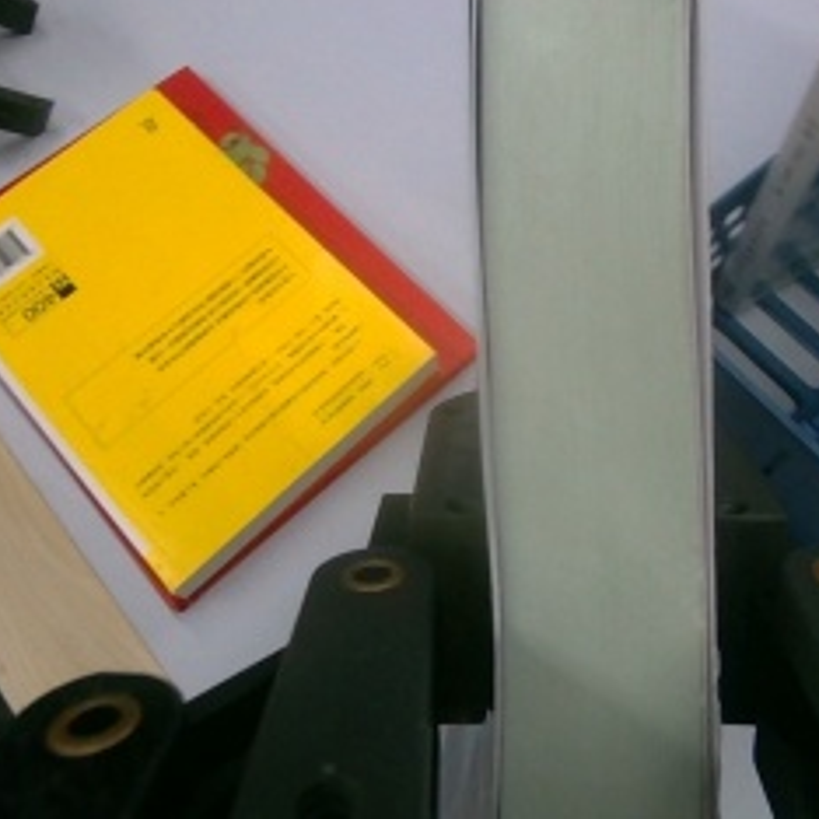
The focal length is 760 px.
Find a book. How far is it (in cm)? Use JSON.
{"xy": [211, 341], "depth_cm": 34.1}
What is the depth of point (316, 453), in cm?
32.0
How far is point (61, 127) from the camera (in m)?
0.426
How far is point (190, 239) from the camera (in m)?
0.361
